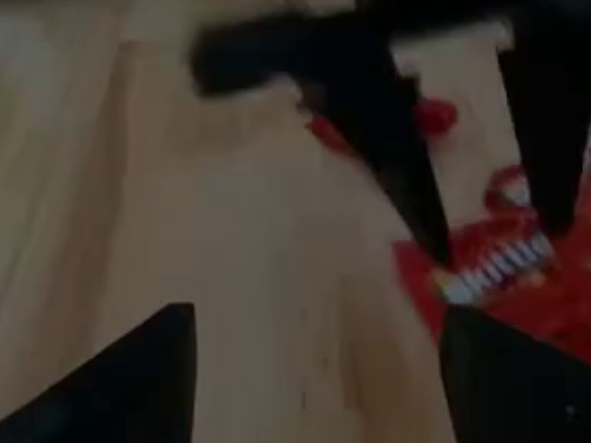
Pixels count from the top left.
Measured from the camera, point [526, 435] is 8.1 centimeters away.
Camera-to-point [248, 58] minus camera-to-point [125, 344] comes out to 10.8 centimeters.
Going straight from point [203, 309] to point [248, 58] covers 14.3 centimeters.
